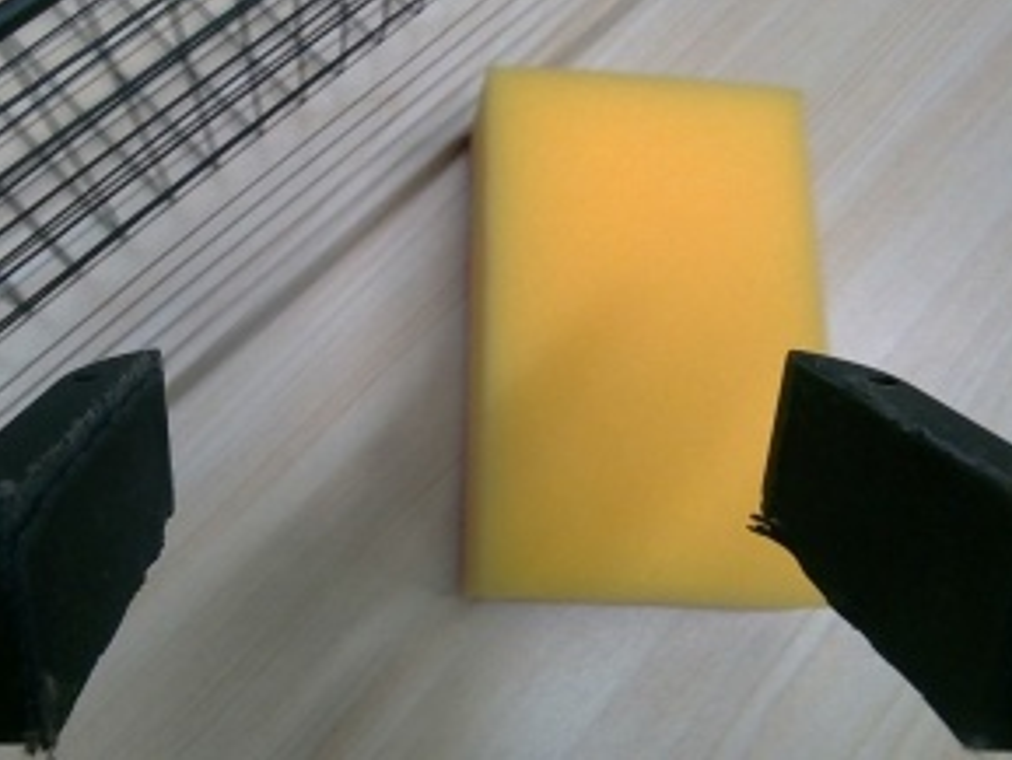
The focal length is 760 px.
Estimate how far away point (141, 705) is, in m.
0.154
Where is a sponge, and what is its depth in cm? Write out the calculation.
Location: (646, 274)
Edges: (641, 601), (655, 80)
Apparent size = sqrt((655 - 641)**2 + (601 - 80)**2) = 521 px
Actual size ~ 10.8 cm
Distance from the camera = focal length * actual size / apparent size = 760 * 10.8 / 521 = 15.8 cm
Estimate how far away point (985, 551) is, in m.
0.065
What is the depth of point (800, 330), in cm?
15.5
